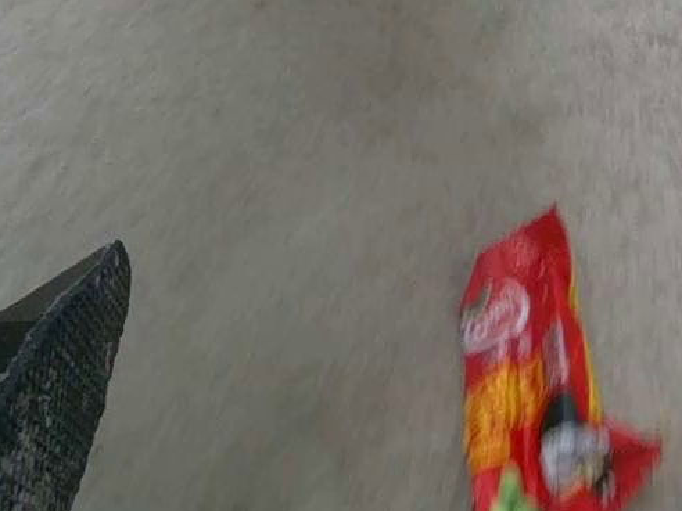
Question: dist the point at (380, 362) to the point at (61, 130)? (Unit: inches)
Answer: 5.1 in

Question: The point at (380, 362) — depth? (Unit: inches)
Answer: 7.6 in

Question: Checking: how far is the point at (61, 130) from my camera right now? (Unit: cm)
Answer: 23.6 cm

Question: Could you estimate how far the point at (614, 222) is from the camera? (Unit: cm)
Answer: 20.8 cm

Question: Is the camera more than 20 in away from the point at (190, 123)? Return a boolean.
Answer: false

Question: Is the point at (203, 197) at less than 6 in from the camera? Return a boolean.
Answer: false

